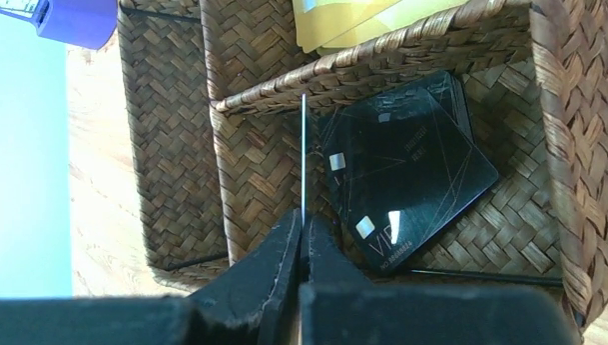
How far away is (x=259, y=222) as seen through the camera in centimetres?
21.6

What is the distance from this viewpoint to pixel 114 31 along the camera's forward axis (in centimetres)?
50.5

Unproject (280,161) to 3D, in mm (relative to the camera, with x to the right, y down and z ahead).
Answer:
(-12, -6, 230)

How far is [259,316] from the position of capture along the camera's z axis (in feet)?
0.210

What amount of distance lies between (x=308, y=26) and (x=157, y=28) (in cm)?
13.0

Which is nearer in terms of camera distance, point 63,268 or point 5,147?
point 5,147

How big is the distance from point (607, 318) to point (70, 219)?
73.9 centimetres

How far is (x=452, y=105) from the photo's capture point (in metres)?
0.187

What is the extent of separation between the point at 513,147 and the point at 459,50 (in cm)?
5.4

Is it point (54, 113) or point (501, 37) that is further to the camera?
point (54, 113)

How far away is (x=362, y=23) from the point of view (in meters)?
0.210

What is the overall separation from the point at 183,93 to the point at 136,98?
0.118 ft

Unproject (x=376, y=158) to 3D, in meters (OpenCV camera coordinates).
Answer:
(0.037, -0.007, 0.217)

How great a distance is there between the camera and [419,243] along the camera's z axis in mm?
201

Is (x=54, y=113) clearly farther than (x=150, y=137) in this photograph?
Yes

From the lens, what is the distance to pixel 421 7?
7.30 inches

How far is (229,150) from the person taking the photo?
21.1cm
